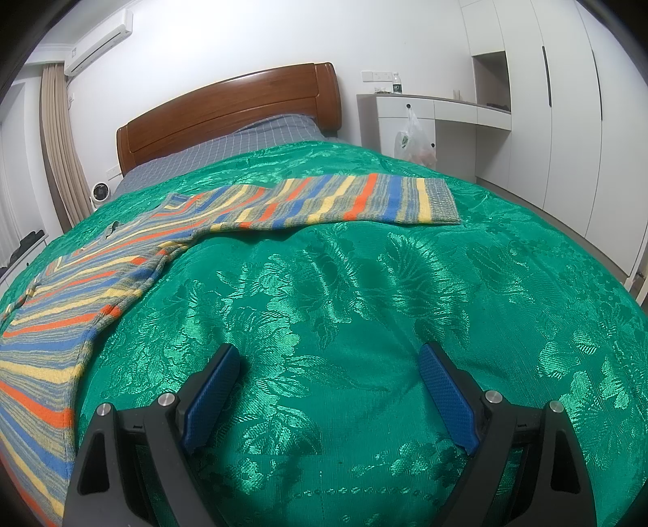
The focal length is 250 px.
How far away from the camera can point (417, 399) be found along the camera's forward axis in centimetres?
8.3

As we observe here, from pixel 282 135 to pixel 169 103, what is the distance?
1.084m

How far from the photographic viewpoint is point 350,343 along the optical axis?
104 mm

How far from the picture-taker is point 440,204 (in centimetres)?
19.4

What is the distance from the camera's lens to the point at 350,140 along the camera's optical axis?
175.4 cm

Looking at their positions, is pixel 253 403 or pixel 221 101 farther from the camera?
pixel 221 101

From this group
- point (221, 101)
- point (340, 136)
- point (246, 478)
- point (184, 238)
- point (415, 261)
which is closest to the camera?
point (246, 478)

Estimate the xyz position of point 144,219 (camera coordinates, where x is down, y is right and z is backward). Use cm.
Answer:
(-9.0, -29.3, -30.9)

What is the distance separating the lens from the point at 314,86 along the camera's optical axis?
139.9 centimetres

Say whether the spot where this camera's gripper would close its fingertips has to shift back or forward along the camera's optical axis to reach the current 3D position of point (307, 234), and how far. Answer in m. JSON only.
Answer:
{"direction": "forward", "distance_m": 0.056}

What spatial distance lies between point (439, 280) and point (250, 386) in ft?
0.341

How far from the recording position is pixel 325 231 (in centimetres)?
17.9

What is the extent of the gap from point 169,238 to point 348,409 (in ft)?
0.778

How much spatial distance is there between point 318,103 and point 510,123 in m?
1.549

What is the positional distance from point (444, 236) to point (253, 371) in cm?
13.5

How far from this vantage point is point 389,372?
0.304 feet

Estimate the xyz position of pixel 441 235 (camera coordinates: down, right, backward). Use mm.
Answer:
(-27, 73, -149)

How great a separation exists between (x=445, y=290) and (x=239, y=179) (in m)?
0.441

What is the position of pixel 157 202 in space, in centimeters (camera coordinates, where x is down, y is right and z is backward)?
(-17.1, -39.5, -45.5)

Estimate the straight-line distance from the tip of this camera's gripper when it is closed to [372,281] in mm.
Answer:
41

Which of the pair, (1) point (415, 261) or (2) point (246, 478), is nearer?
(2) point (246, 478)

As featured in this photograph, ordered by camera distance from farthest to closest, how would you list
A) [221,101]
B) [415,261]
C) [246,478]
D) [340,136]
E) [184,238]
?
1. [340,136]
2. [221,101]
3. [184,238]
4. [415,261]
5. [246,478]

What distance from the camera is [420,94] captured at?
157.1 centimetres

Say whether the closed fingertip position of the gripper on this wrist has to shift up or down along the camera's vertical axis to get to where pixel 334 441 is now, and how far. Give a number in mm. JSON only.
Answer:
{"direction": "down", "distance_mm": 20}

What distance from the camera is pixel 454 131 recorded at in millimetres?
1761

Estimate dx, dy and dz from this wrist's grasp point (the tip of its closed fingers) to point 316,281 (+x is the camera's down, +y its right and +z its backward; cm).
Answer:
(-3.3, -0.8, -1.2)
